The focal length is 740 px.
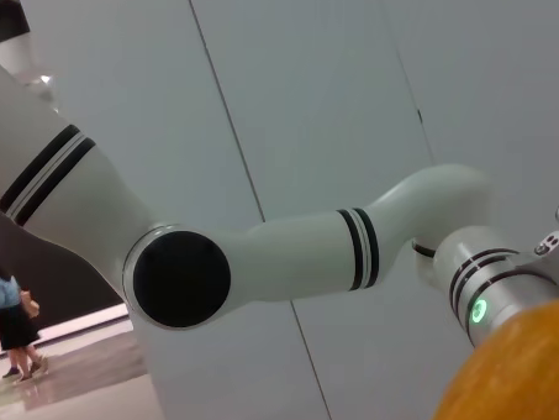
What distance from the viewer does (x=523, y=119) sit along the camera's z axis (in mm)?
1393

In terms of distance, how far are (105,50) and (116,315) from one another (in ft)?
16.560

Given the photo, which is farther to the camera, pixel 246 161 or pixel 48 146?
pixel 246 161

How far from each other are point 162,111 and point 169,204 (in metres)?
0.195

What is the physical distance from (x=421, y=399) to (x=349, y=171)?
48.7 centimetres

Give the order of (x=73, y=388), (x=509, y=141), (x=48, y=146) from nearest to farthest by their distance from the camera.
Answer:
1. (x=48, y=146)
2. (x=509, y=141)
3. (x=73, y=388)

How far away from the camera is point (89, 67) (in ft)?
5.161

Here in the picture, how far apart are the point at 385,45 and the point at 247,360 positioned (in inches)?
28.07

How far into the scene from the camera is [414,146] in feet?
4.767

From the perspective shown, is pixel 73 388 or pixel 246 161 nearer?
pixel 246 161

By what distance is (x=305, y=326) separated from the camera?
5.122 feet

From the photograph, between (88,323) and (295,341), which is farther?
(88,323)

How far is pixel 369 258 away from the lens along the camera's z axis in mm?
517

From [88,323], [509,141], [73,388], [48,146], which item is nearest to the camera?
[48,146]

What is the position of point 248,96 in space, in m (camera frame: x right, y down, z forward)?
(-0.063, -0.230, 1.512)

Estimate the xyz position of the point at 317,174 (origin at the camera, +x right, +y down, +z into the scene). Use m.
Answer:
(0.077, -0.071, 1.507)

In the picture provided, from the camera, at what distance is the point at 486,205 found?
20.54 inches

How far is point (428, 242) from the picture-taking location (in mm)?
525

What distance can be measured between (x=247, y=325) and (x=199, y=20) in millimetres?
640

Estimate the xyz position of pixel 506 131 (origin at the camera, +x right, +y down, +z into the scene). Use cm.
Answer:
(42.9, -14.8, 140.5)

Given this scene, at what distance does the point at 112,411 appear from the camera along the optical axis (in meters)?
4.299

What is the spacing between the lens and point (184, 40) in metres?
1.522

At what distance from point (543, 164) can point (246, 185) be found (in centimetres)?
58.4
